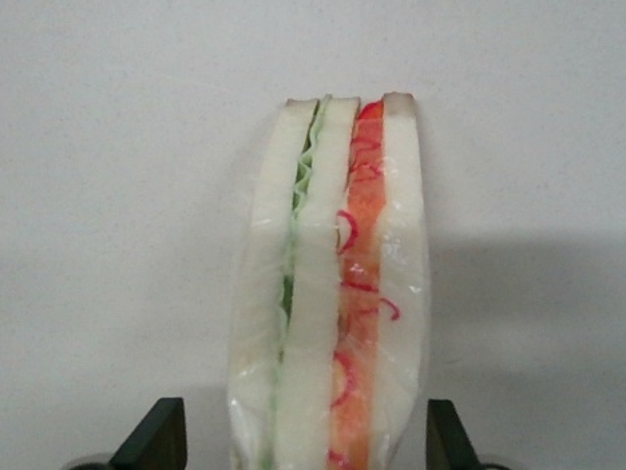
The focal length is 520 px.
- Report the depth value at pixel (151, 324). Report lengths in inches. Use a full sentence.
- Along the camera's viewing axis, pixel (151, 324) is 8.3 inches out.
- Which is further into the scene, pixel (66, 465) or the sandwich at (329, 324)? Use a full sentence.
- Comparing how far pixel (66, 465) and the sandwich at (329, 324) are from the camera, the farther is pixel (66, 465).
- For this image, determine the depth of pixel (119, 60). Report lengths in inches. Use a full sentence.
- From the lens, pixel (119, 60) is about 7.7 inches away.
